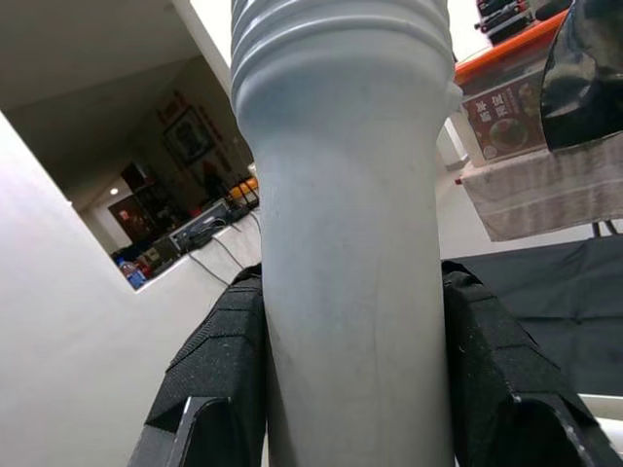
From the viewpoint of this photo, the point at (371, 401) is 2.6 in away.
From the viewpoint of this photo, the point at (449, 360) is 3.0 in away.
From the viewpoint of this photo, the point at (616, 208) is 32.5 in away.
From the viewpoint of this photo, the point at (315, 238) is 2.7 in away.
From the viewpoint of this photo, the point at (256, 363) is 2.7 in away.
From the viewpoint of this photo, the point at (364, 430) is 2.6 in away.
